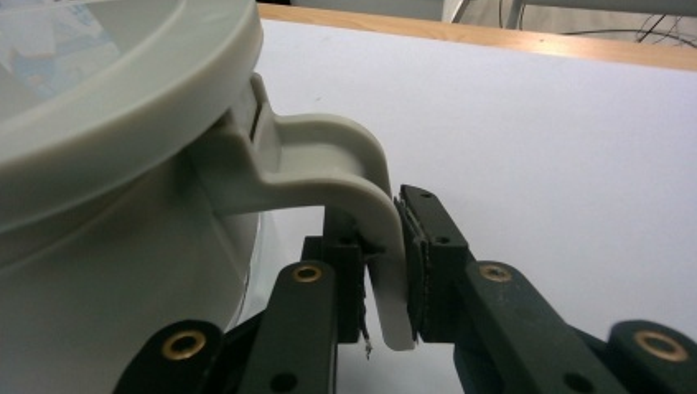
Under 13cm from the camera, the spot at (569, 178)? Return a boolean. False
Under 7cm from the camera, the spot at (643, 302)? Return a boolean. False
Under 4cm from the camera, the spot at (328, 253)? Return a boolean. False
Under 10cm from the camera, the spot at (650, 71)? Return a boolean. False
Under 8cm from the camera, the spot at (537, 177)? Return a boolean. False
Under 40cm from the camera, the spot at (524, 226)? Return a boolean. True
